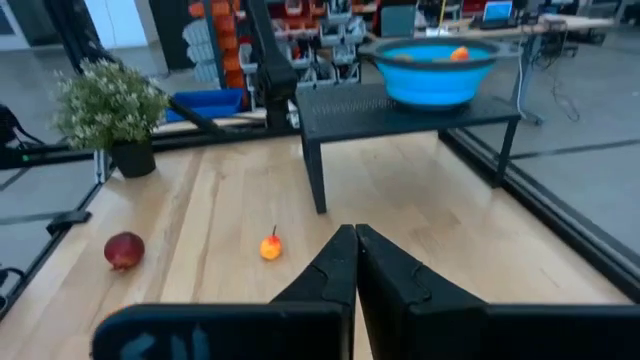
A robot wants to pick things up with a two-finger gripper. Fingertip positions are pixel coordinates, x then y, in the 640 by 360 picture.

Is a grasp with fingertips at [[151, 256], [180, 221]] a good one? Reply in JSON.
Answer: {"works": false, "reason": "misses"}

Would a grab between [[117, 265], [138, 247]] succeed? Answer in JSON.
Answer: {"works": false, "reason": "too_narrow"}

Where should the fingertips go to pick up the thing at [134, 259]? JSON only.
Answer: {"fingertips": [[101, 270], [154, 244]]}

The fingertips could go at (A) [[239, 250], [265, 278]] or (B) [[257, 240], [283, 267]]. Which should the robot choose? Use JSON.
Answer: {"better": "B", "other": "misses"}

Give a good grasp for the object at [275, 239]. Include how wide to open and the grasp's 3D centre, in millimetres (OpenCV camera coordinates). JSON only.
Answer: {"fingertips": [[248, 253], [296, 247]], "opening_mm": 66, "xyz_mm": [-68, 97, 446]}

